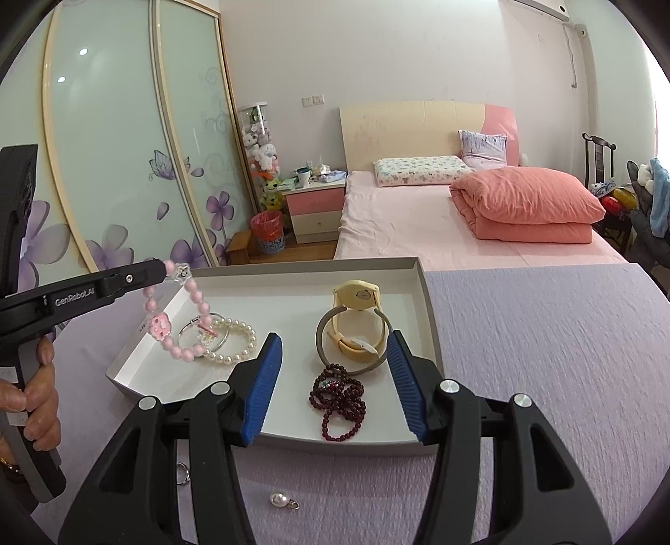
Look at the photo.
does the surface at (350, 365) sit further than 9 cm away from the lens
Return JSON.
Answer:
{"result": true}
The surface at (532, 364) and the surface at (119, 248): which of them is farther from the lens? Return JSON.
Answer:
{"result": "surface at (119, 248)"}
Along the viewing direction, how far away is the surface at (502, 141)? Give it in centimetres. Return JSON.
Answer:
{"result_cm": 154.0}
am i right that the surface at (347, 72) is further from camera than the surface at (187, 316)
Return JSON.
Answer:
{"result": true}
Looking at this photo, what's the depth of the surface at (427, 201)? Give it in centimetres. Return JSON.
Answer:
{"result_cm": 131.7}
